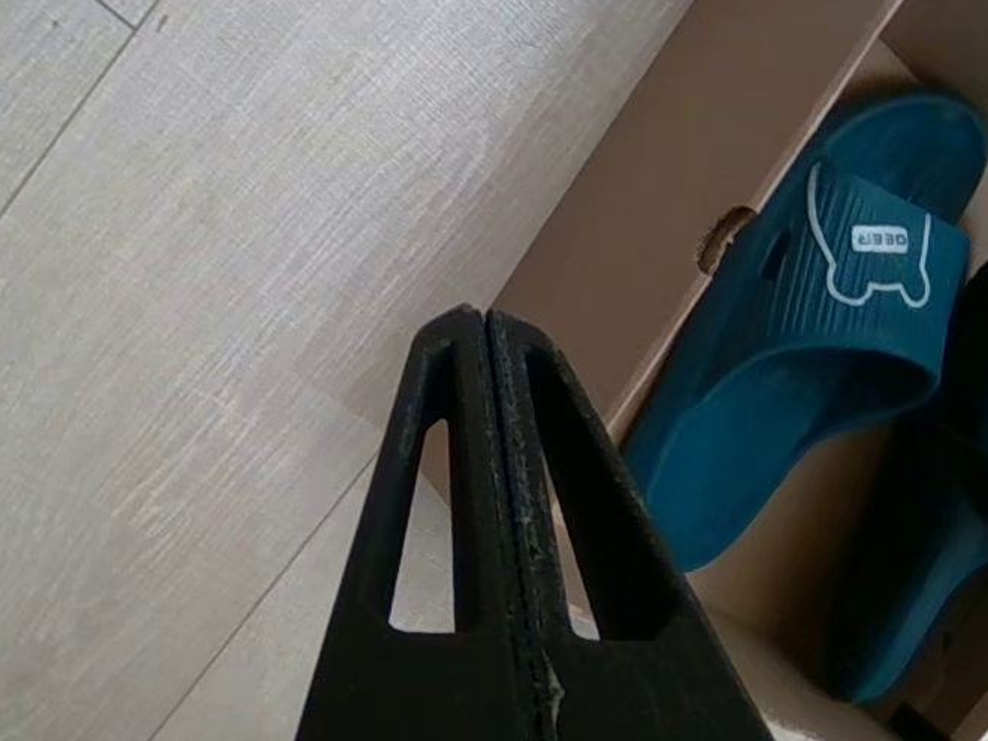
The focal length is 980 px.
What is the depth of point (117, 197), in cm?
37.5
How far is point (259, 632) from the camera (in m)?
0.458
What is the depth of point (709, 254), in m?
0.359
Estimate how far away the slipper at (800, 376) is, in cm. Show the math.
Actual span ≈ 26.2 cm
Edge pixels: (697, 567), (951, 98)
Apparent span = √((951 - 697)² + (567 - 98)²) = 533 px
Distance from the camera = focal length × actual span / apparent span = 980 × 26.2 / 533 = 48.2 cm
